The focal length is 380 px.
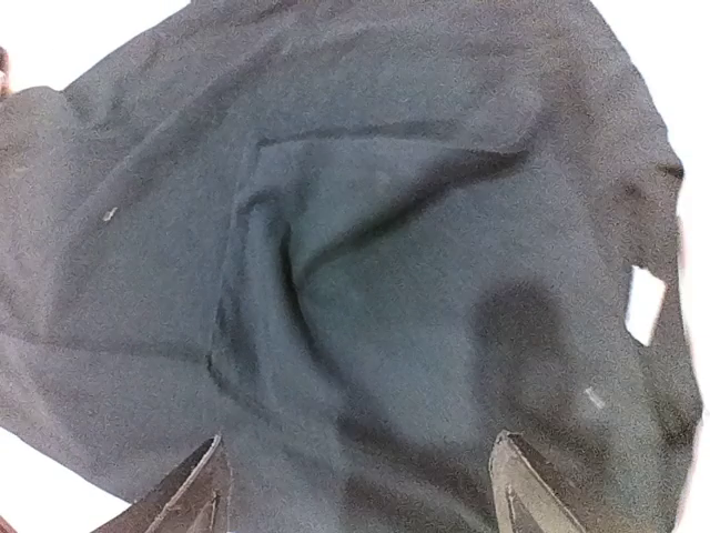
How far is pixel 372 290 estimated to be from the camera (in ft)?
0.616

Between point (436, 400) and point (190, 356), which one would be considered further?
point (190, 356)

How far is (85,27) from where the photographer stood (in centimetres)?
28.1

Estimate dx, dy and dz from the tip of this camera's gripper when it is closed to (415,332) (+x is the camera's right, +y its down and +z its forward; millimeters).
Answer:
(27, -20, 89)

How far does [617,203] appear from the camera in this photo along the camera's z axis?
0.159 m

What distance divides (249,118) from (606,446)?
0.275 m

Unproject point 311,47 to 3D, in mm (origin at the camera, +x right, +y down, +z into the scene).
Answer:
(-28, -134, 206)

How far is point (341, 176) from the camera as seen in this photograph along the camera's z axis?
0.642 ft

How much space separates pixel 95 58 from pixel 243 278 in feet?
0.938

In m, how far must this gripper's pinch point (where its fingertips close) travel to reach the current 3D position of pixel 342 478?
0.113

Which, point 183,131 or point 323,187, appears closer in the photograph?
point 323,187

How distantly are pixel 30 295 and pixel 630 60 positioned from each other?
50.9cm

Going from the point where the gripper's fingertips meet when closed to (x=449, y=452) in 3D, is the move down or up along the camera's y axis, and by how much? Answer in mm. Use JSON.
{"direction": "down", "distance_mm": 42}

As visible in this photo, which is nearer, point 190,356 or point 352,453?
point 352,453

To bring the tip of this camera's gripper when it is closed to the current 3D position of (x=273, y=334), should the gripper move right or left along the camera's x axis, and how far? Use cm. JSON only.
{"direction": "left", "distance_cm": 4.6}

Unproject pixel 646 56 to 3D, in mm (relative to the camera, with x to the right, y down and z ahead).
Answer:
(171, -124, 154)

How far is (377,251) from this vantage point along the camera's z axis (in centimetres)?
18.7

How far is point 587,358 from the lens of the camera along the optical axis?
159 millimetres

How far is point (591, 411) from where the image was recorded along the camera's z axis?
156mm

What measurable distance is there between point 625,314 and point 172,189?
27.4 cm

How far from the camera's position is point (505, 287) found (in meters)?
0.172

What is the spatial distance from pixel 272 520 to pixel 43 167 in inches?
14.58

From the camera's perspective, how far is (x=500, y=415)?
168mm

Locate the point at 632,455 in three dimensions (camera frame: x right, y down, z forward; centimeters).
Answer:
(14.8, 10.2, 14.7)

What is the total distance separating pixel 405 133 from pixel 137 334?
21.4cm
